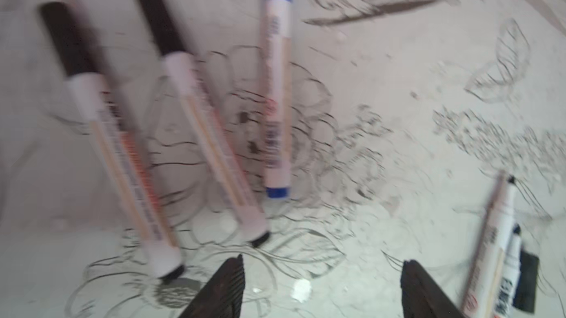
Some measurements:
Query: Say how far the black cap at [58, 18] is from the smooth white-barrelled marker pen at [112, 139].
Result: 60 millimeters
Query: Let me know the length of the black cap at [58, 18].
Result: 36 millimeters
